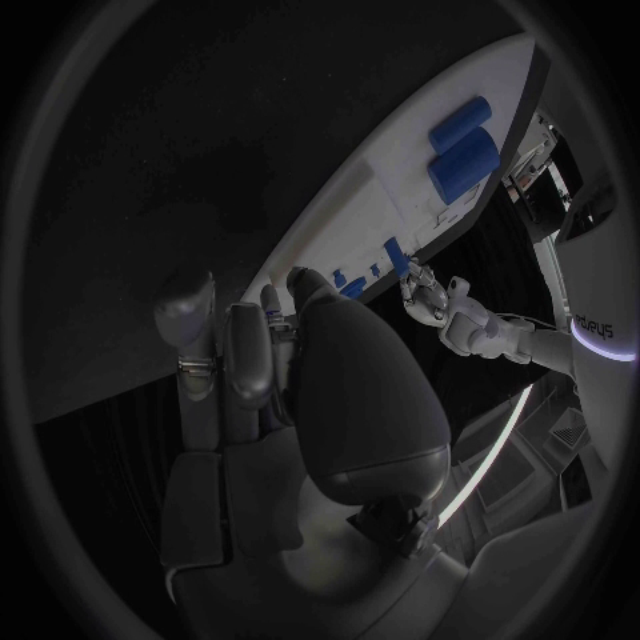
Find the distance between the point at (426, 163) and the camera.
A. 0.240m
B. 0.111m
B.
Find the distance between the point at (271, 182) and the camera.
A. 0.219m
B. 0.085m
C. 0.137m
B.
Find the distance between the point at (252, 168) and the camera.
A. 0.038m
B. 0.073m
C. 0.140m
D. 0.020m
B.
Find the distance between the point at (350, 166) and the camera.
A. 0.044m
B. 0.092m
B.
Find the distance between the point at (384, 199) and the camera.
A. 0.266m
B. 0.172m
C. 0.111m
C.
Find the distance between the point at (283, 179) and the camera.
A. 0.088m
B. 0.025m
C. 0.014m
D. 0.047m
A.
